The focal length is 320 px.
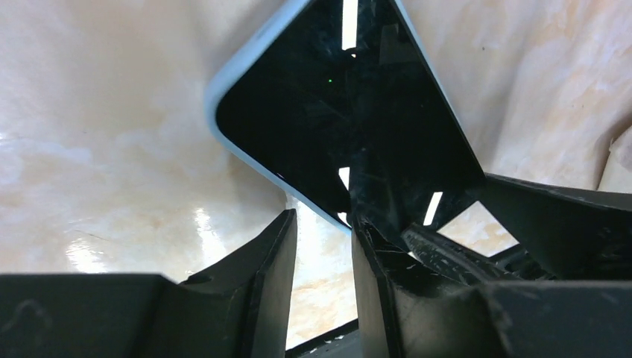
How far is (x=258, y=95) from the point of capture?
111mm

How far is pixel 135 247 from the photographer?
0.13 metres

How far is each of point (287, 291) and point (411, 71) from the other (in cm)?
9.8

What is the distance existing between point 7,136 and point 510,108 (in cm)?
22.0

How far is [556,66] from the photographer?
17.9 centimetres

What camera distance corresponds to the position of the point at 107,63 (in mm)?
92

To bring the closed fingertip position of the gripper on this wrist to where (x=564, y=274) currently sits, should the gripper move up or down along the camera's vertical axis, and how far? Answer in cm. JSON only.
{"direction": "down", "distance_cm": 3.3}

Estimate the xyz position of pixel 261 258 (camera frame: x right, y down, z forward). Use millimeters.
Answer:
(-17, 22, 90)

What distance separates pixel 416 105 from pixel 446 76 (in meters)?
0.02

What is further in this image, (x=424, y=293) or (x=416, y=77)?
(x=416, y=77)

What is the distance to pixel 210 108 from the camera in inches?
4.21

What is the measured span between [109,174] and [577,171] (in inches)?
13.02

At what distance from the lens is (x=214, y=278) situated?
7.3 centimetres

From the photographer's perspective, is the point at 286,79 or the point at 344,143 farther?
the point at 344,143

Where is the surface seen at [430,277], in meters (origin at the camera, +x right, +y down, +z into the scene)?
(0.026, 0.023, 0.076)

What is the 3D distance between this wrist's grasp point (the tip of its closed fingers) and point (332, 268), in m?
0.06

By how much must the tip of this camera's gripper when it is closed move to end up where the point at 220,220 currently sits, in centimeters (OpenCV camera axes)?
(-4.4, -0.1, -0.9)

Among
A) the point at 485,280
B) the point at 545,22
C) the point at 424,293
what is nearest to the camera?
the point at 424,293

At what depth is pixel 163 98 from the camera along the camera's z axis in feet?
0.34

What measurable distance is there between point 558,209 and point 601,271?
37 millimetres

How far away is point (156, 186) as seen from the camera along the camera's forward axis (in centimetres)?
11.9

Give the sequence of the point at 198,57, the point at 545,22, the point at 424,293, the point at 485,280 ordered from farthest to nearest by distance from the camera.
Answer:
the point at 545,22
the point at 485,280
the point at 198,57
the point at 424,293

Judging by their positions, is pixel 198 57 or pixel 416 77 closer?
pixel 198 57

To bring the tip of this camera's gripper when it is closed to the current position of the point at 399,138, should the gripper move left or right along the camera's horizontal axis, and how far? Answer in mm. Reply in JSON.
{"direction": "right", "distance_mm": 36}

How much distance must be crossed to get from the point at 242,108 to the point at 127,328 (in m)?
0.09

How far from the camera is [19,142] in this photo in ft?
0.31

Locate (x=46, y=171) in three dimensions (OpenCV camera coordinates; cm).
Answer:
(-8.7, -0.2, 10.0)
